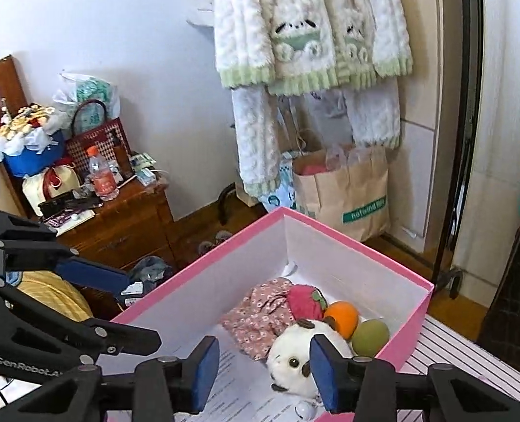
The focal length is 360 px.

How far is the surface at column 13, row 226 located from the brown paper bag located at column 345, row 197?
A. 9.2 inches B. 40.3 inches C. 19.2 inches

B

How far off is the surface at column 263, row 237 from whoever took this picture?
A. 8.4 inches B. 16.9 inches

B

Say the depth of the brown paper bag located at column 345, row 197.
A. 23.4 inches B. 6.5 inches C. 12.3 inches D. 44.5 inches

D

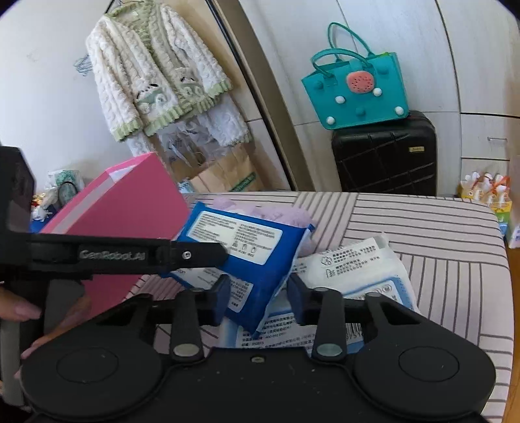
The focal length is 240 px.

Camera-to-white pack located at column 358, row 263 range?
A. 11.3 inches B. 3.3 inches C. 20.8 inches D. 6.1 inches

D

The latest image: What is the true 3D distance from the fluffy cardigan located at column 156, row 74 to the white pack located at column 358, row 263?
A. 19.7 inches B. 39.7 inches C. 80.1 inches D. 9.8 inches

B

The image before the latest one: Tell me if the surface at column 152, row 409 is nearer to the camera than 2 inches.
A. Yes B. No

B

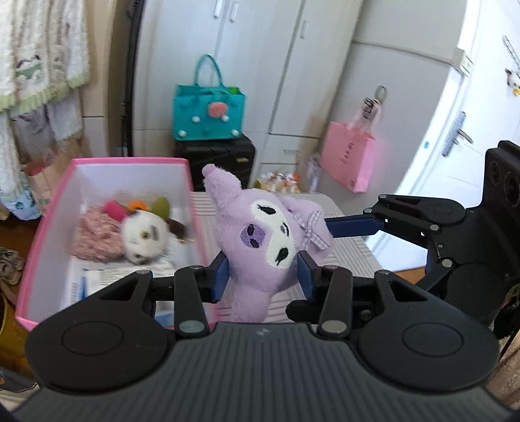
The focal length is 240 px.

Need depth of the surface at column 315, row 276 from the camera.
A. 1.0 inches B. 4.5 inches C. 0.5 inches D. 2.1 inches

B

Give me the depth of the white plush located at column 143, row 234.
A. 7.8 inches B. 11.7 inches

B

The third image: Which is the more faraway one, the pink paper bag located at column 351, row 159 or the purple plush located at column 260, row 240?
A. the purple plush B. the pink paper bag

B

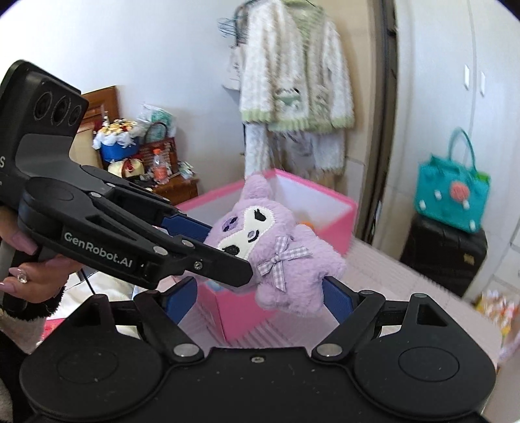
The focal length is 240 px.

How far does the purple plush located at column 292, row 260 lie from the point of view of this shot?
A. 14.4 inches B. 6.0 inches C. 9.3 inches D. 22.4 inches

B

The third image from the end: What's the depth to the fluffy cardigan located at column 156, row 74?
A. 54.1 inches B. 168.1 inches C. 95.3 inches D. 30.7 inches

D

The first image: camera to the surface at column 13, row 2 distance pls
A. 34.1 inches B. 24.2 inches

A

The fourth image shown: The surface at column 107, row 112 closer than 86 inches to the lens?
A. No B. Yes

B

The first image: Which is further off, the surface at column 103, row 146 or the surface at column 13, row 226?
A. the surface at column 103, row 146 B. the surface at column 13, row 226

A

